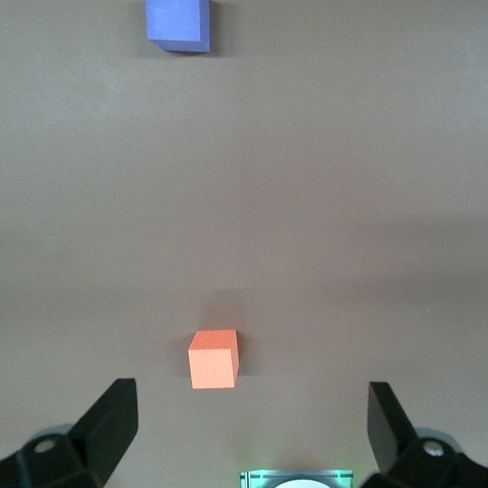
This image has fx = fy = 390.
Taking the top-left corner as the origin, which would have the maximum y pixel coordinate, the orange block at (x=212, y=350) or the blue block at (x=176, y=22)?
the orange block

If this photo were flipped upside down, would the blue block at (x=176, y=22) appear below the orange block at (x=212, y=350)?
yes

